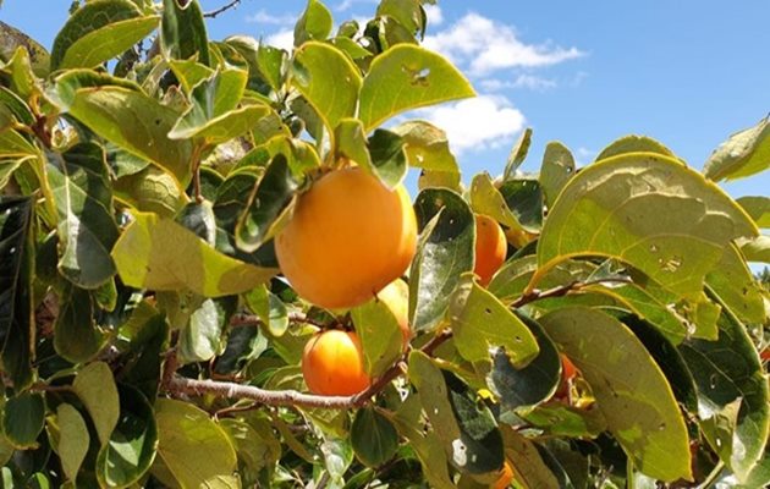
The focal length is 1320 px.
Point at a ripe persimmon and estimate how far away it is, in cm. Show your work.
Pixel: (347, 238)
Endpoints: (295, 289), (403, 187)
Span in the image = √((403 − 295)² + (289 − 187)²) = 149 px
Physical span ≈ 7.0 cm
Distance from the camera = focal length × physical span / span in the image = 1320 × 7.0 / 149 = 62.0 cm
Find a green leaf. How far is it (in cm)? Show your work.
Pixel: (643, 219)
Endpoints: (550, 212), (755, 229)
Span in the image = √((755 − 550)² + (229 − 212)²) = 206 px
Physical span ≈ 10.4 cm
Distance from the camera = focal length × physical span / span in the image = 1320 × 10.4 / 206 = 66.6 cm
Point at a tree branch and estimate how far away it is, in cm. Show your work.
Pixel: (337, 400)
Endpoints: (172, 393), (623, 279)
Span in the image = √((623 − 172)² + (393 − 279)²) = 465 px
Physical span ≈ 30.3 cm
Distance from the camera = focal length × physical span / span in the image = 1320 × 30.3 / 465 = 86.0 cm
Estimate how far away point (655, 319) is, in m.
0.739
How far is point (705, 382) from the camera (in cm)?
75.7
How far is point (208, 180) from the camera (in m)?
0.773
